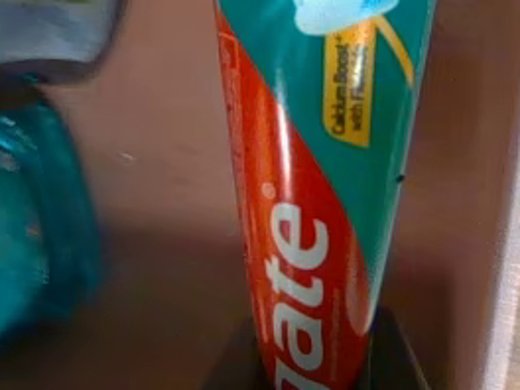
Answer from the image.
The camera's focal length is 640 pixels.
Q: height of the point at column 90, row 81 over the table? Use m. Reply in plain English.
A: Relative to the table, the height of the point at column 90, row 81 is 0.000 m.
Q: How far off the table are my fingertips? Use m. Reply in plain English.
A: The tool tip's height over the table is 0.146 m.
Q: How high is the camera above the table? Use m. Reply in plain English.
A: The lens's height over the table is 0.236 m.
